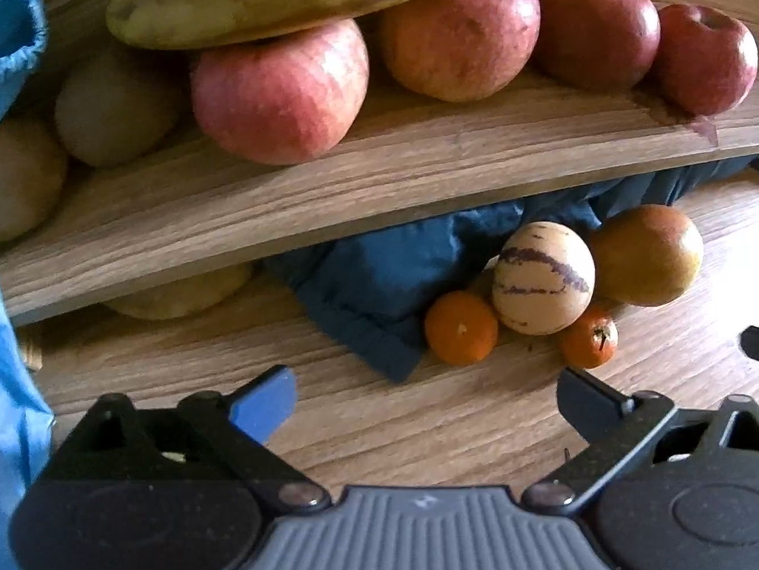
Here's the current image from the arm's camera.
the mandarin at (461,328) aperture needed: 3 cm
the mango at (648,256) to the mandarin at (461,328) straight line: 9 cm
